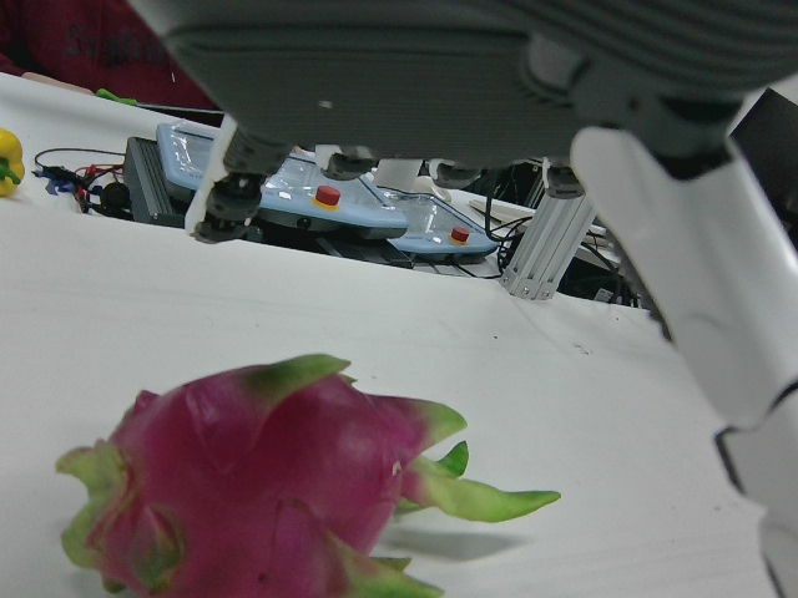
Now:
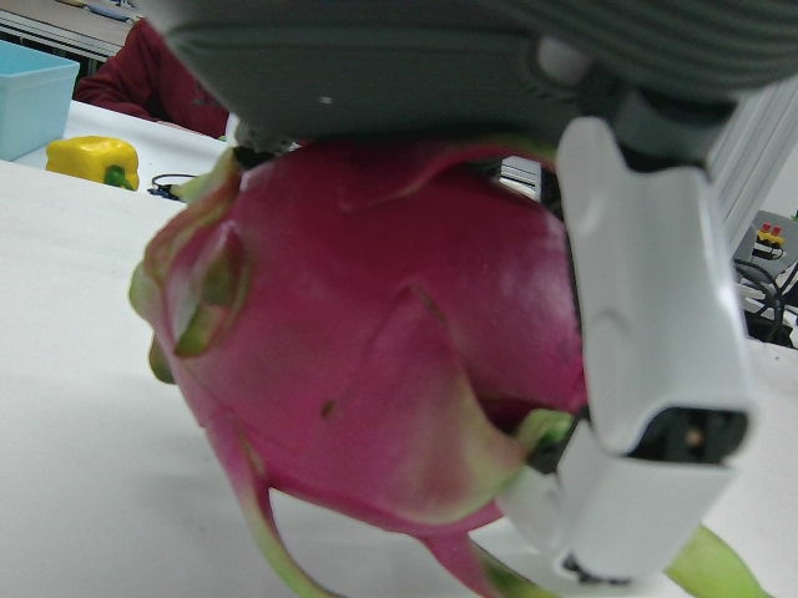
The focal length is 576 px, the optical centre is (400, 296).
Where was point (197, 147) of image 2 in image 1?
[83, 111]
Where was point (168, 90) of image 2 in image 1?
[35, 36]
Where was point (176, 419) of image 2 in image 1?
hidden
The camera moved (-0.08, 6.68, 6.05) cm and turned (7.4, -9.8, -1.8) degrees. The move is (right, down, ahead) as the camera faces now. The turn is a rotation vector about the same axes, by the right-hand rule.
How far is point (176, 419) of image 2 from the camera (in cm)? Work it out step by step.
Match in image 1: hidden, so can't triangulate
Depth by eye ≈ 23.9 cm
